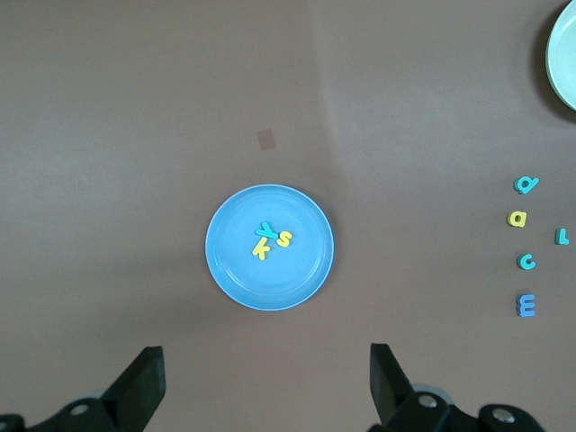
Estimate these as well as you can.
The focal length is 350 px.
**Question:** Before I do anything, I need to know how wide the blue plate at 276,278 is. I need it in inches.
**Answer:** 8 inches.

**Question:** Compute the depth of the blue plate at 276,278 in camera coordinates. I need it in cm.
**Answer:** 56 centimetres.

